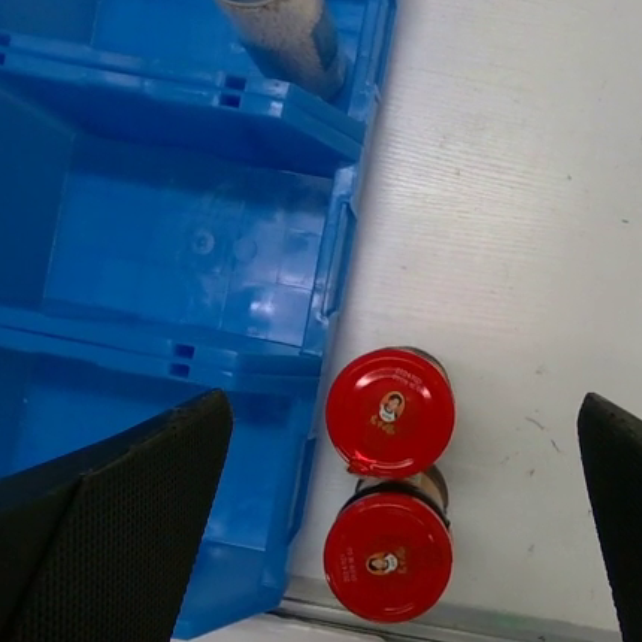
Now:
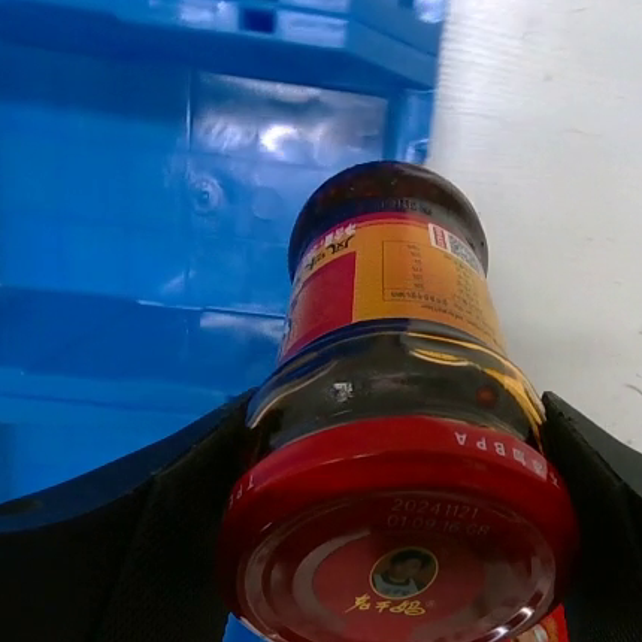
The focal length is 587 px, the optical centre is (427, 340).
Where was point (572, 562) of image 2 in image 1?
on the gripper
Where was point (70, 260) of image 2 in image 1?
[97, 282]
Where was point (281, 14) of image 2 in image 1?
[245, 97]
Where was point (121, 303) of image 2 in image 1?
[127, 317]
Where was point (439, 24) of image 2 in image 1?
[368, 126]
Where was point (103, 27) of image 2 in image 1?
[142, 109]
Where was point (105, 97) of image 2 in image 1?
[145, 172]
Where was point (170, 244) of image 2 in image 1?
[171, 275]
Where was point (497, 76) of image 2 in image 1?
[421, 170]
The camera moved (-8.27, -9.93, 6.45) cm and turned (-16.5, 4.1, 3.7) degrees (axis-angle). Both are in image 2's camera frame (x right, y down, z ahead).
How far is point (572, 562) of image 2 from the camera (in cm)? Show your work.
Match in image 1: it moves with the camera, so can't triangulate
Depth by eye: about 10.4 cm
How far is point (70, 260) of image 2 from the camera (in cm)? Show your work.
Match in image 1: (97, 282)
Lens distortion: small
Without the rotation = (97, 282) rotated by (16.5, -4.1, -3.7) degrees = (4, 120)
Parallax in y = 120 - 260 = -140 px
Pixels from centre = 120 - 340 = -220 px
Depth = (focal length * move down - pixels from centre * move ahead) / parallax = (587 * (-9.93) - (-220) * 6.45) / (-140) = (-5828.91 - (-1419)) / (-140) = -4409.91 / (-140) = 31.5 cm
